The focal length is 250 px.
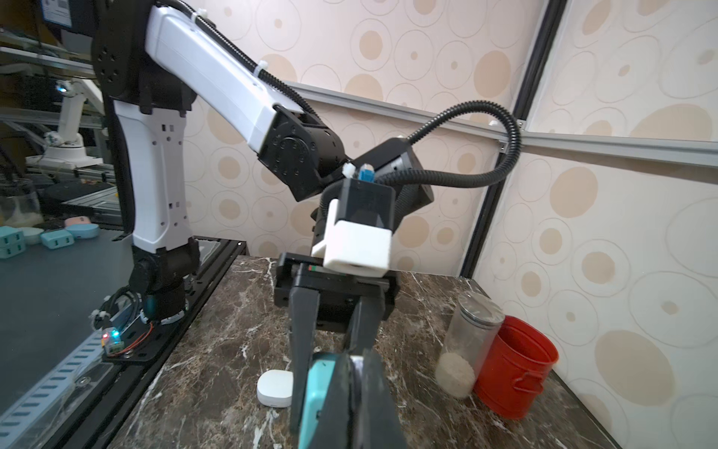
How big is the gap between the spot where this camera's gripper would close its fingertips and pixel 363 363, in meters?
0.01

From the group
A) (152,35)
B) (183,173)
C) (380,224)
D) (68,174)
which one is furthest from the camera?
(68,174)

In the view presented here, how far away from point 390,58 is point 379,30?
0.205 feet

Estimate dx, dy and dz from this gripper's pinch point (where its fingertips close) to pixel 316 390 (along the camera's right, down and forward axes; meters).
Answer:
(-0.024, 0.036, 0.045)

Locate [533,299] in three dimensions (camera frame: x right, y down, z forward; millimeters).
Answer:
(430, 174, 615)

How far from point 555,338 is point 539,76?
61.1cm

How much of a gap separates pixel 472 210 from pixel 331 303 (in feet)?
2.38

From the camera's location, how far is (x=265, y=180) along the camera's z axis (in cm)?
70.8

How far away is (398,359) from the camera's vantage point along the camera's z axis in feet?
1.54

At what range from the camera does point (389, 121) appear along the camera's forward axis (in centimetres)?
68.5

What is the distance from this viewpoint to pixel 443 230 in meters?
0.82

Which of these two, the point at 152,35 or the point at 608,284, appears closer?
the point at 152,35

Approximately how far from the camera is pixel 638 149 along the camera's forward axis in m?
0.41

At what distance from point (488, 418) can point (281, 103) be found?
51.2cm

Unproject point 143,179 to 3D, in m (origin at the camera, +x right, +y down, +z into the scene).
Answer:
(-0.296, -0.056, 0.344)

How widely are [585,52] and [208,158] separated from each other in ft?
3.07

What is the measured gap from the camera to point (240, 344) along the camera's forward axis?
441mm

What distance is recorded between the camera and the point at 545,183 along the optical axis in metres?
0.62

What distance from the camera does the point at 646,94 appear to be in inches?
17.36

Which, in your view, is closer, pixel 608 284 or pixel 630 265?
pixel 630 265

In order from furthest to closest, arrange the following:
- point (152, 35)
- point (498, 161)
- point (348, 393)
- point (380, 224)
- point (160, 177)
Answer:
1. point (498, 161)
2. point (160, 177)
3. point (152, 35)
4. point (380, 224)
5. point (348, 393)

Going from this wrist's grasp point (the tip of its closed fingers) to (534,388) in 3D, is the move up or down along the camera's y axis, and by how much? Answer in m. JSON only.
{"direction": "down", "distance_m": 0.182}

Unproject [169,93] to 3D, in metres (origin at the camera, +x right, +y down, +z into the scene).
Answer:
(-0.244, -0.157, 0.325)

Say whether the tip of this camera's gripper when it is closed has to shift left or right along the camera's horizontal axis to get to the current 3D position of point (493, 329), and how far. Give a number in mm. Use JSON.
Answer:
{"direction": "right", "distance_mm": 199}

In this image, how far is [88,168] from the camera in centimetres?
105.5

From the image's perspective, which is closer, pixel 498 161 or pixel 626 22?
pixel 626 22

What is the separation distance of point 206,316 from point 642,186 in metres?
0.82
